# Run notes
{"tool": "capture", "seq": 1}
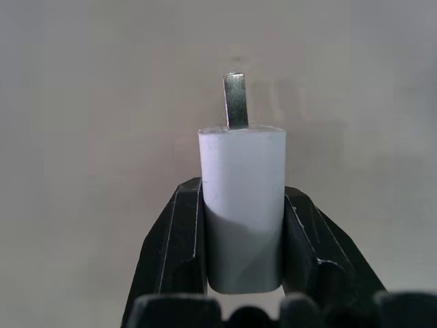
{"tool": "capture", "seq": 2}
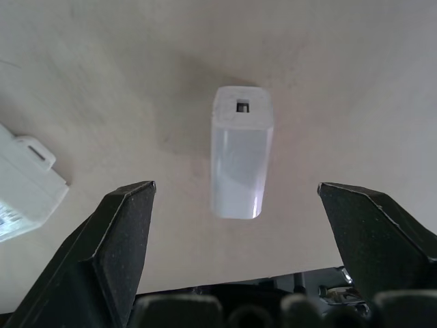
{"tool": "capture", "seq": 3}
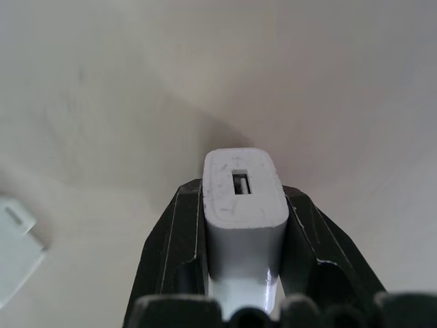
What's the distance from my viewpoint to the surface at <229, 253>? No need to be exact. 7 centimetres
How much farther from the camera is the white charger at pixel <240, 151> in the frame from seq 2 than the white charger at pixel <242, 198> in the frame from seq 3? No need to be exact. 2 centimetres
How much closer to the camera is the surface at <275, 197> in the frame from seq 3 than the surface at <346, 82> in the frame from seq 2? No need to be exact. 4 centimetres
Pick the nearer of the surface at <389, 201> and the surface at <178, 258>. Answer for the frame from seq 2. the surface at <389, 201>
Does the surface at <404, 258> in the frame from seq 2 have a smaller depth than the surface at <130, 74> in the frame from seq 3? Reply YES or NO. YES
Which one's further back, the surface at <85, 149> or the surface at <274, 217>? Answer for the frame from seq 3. the surface at <85, 149>
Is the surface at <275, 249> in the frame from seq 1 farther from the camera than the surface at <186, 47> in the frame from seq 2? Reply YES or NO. NO
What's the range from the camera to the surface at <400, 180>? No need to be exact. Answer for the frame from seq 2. 15 centimetres
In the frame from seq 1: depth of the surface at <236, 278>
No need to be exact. 7 centimetres
